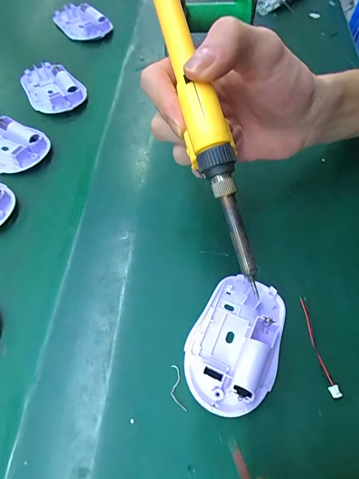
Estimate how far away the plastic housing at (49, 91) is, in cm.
36.6
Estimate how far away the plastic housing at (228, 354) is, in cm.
22.2
